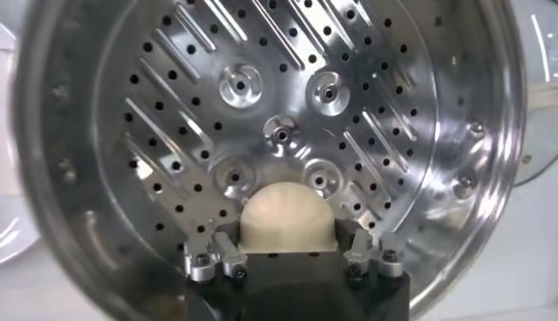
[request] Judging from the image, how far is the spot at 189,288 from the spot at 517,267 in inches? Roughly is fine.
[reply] ~18 in
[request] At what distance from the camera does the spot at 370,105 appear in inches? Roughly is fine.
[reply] ~9 in
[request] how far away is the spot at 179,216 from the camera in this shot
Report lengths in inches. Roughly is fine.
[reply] ~9 in
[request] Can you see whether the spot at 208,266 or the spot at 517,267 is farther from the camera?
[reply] the spot at 517,267
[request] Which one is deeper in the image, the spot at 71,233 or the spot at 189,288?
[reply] the spot at 71,233
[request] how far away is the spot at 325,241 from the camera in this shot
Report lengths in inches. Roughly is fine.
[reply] ~9 in
